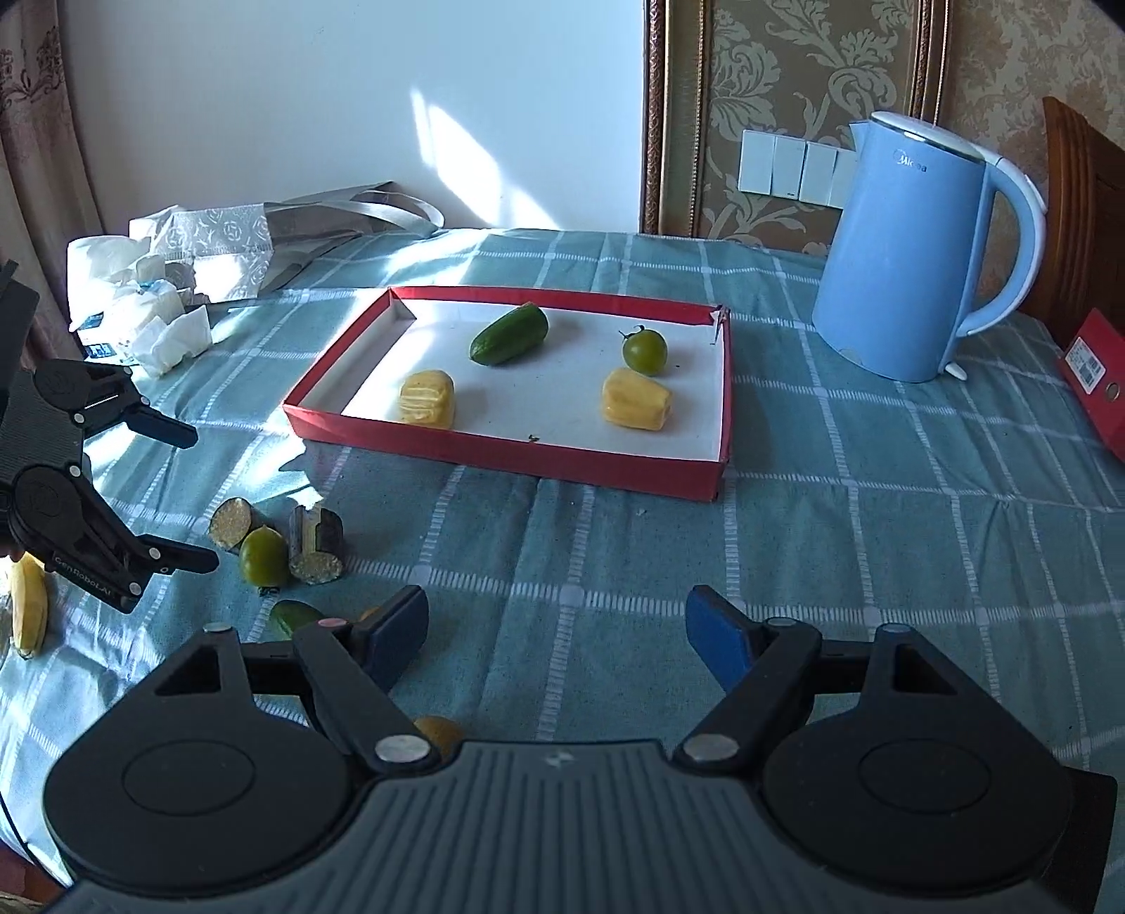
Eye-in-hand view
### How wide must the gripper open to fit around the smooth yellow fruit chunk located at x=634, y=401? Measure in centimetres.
4.8cm, roughly.

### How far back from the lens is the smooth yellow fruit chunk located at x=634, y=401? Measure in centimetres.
Looks like 35.2cm.

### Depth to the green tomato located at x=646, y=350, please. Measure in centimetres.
I'd say 38.9cm.

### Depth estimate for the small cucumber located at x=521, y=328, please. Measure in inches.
16.2in or so.

